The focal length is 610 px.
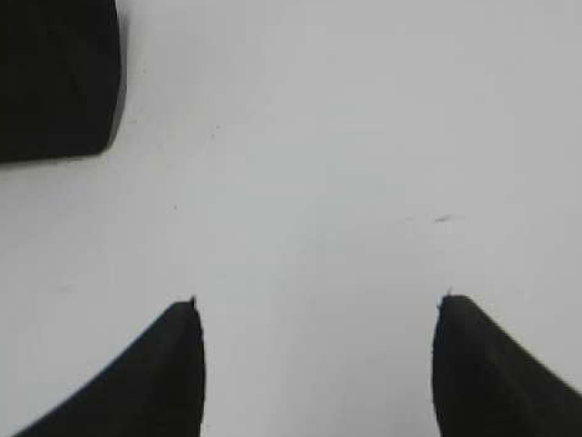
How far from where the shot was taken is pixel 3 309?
35.6 centimetres

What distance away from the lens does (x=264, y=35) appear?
18.49 inches

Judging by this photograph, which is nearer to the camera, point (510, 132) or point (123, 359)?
point (123, 359)

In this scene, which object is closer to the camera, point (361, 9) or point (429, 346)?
point (429, 346)

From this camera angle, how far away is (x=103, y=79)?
40.7 centimetres

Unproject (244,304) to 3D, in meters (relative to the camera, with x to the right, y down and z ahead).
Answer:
(-0.027, 0.049, 0.353)

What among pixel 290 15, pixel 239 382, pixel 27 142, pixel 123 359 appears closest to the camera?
pixel 123 359

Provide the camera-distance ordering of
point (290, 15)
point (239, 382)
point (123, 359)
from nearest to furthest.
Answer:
point (123, 359) < point (239, 382) < point (290, 15)

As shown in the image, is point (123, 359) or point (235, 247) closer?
point (123, 359)

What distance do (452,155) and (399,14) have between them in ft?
0.46

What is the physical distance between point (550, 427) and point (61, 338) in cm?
31.7

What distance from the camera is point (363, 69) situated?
449mm

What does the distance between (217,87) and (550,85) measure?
24.2 cm

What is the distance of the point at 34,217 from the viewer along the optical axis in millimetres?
388

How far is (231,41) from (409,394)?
0.951ft

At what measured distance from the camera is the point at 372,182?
0.40m

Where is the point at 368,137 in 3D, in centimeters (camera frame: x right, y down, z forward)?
(5.3, -5.5, 41.6)

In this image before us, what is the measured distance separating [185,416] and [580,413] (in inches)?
2.44

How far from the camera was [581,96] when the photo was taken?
0.43m

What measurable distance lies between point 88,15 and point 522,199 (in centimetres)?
29.6

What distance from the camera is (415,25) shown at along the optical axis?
18.61 inches

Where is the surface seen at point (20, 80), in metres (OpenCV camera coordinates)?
(-0.156, -0.080, 0.366)

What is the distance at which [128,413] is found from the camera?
8.0 centimetres
